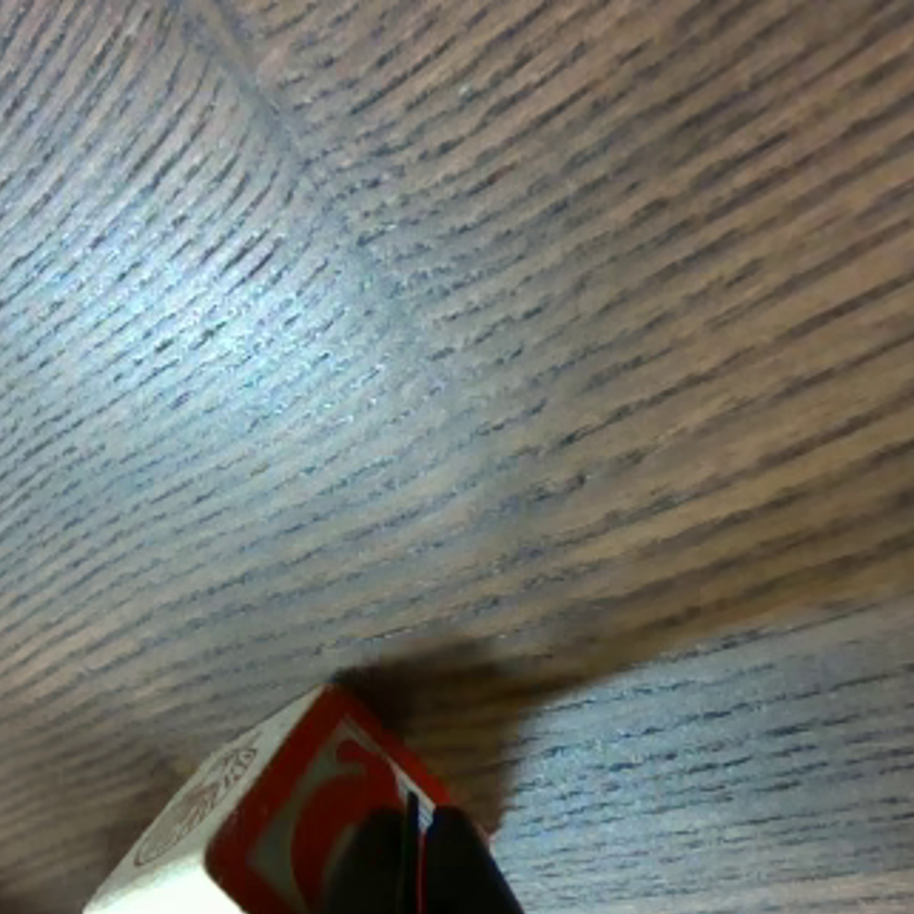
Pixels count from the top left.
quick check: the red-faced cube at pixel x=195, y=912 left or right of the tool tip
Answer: Left
